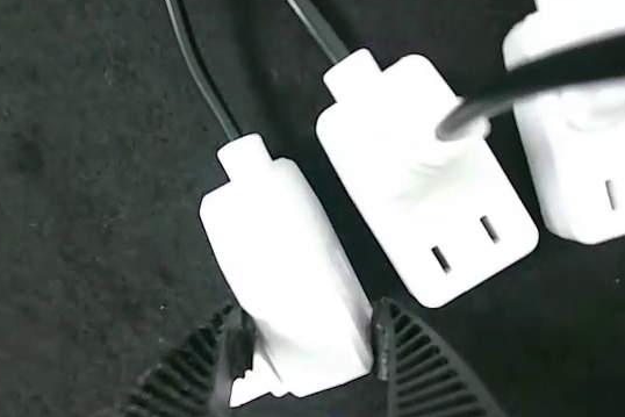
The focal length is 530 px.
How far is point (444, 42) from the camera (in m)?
0.121
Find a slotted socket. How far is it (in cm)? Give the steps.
Position in the image: (423, 194)
Opposite edges: (354, 53), (490, 277)
Size in the image = sqrt((490 - 354)^2 + (277 - 53)^2) = 262 px
Real size: about 5.5 cm
Depth = focal length * real size / size in the image = 530 * 5.5 / 262 = 11.1 cm
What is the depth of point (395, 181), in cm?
10.9
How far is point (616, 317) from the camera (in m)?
0.132
